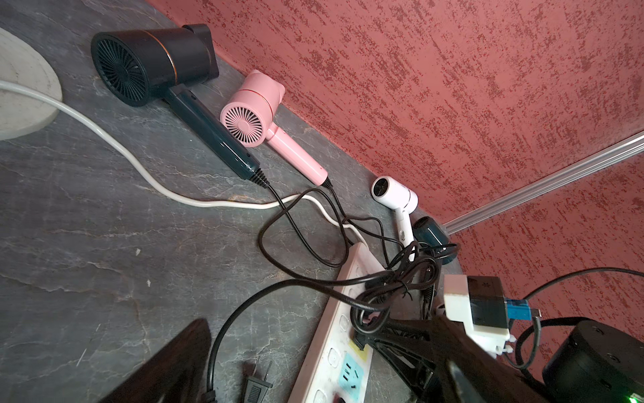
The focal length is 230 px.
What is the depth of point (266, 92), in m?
0.350
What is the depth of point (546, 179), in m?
0.725
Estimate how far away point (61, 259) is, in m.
0.174
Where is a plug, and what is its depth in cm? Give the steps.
Pixel: (258, 387)
Opposite edges: (246, 380), (272, 384)
Size in the image = sqrt((272 - 246)**2 + (384 - 380)**2) = 26 px
Physical size ~ 2.4 cm
Depth = focal length * physical size / size in the image = 230 * 2.4 / 26 = 21.2 cm
